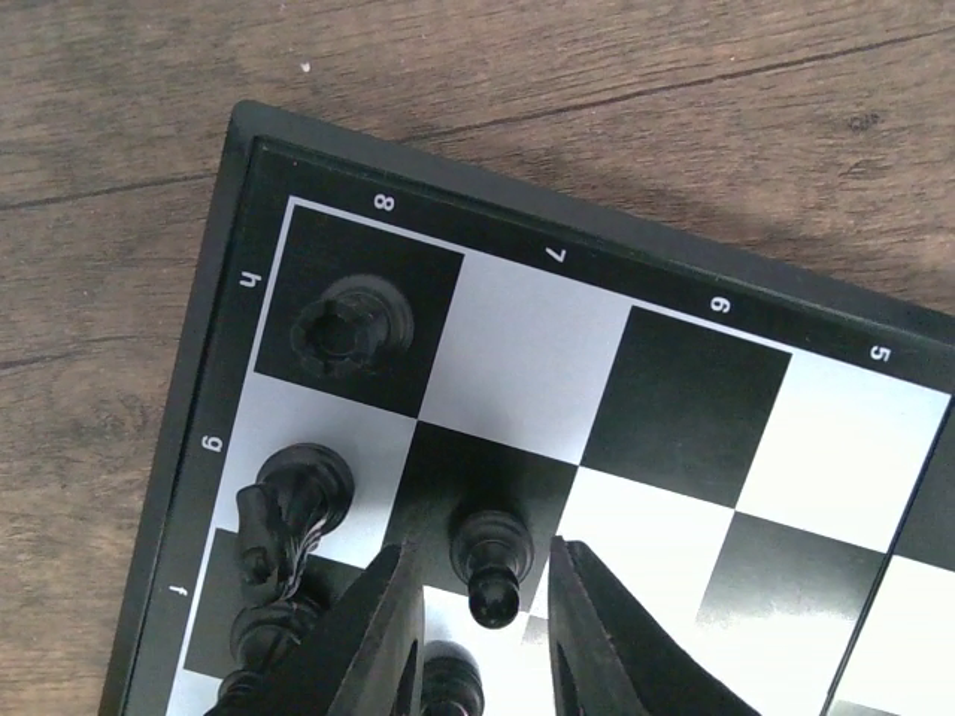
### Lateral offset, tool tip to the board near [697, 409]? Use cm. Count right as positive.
3.9

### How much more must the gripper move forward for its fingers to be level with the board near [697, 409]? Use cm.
2.4

